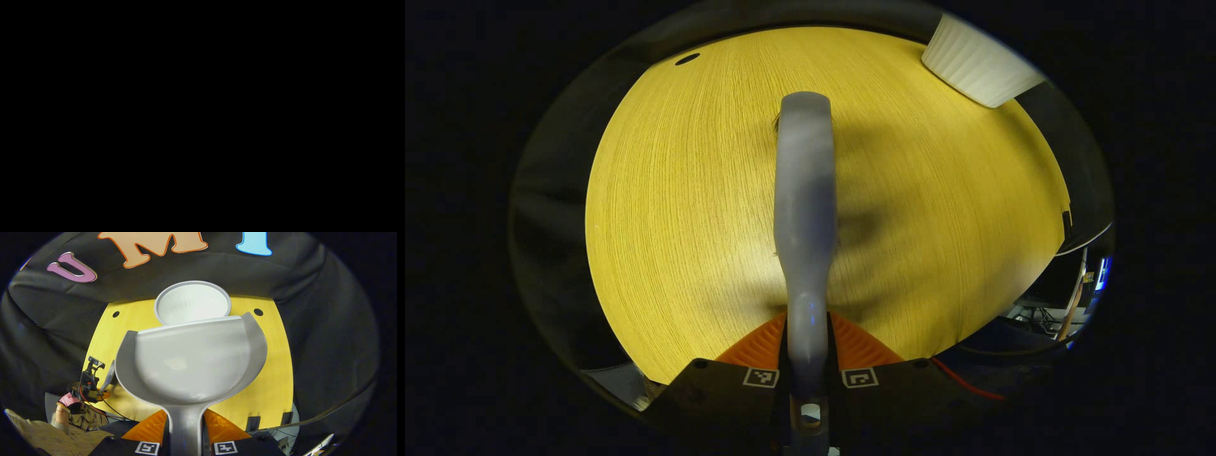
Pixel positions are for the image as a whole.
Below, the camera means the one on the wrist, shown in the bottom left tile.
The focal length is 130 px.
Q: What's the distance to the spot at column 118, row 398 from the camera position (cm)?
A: 48.0 centimetres
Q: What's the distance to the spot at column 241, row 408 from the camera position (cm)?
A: 43.7 centimetres
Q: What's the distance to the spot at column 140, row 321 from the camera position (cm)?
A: 66.4 centimetres
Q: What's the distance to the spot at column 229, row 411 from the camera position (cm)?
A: 43.4 centimetres
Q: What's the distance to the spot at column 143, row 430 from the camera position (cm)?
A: 7.8 centimetres
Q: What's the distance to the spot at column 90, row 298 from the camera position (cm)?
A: 54.3 centimetres
